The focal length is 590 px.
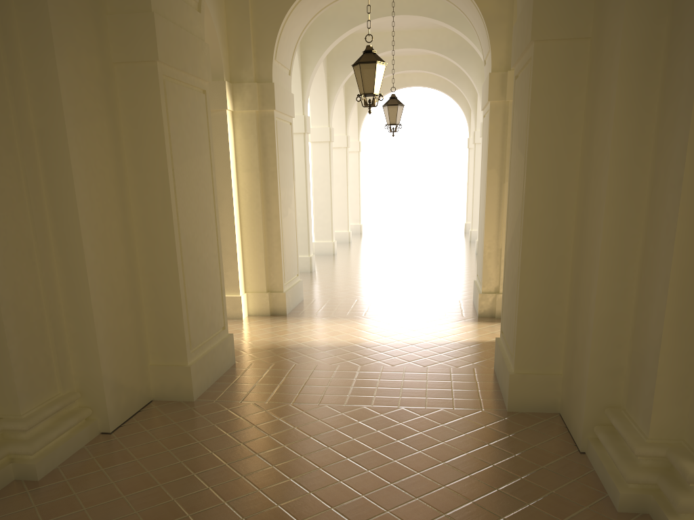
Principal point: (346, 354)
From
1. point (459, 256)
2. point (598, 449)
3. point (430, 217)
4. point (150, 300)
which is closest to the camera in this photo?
point (598, 449)

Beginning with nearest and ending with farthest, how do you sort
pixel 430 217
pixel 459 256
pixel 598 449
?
pixel 598 449 < pixel 459 256 < pixel 430 217

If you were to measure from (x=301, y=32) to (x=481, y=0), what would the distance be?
3388 millimetres

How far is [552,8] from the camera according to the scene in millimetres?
5227

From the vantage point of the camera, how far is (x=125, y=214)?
20.3 ft

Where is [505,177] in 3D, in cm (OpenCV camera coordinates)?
(263, -294, 982)

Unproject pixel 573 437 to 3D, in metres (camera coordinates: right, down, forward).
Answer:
(2.14, 0.78, 5.61)

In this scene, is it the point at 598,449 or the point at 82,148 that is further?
the point at 82,148

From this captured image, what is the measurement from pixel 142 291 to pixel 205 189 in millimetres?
1514

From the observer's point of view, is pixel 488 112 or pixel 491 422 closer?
pixel 491 422

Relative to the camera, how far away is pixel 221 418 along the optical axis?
6304mm

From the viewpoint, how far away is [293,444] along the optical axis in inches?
222

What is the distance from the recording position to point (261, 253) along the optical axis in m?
10.8

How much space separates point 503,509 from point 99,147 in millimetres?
4910

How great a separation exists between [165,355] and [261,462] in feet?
7.14

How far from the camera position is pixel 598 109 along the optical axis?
4970 millimetres

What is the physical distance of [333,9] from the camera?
1428cm

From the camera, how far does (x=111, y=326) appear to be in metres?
5.96

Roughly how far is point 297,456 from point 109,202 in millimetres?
3127

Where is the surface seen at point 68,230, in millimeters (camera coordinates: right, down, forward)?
(-2553, -1137, 5432)

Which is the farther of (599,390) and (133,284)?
(133,284)

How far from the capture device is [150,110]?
600cm

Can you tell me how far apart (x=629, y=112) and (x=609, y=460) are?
8.97 ft
